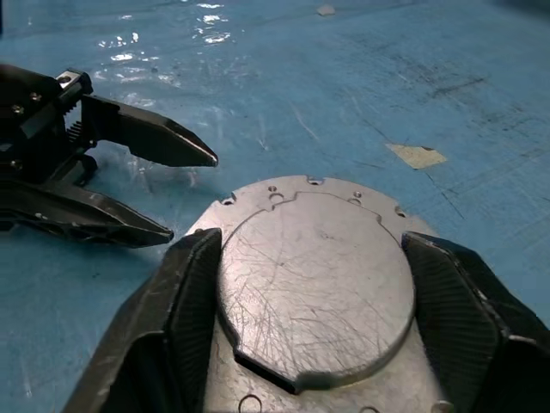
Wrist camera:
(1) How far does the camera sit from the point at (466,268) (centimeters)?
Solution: 7.5
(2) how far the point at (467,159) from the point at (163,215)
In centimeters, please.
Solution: 17.6
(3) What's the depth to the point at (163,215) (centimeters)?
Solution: 17.5
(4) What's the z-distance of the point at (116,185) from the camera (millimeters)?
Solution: 190
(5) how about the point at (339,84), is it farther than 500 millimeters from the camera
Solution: no
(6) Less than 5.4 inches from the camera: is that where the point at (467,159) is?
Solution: no
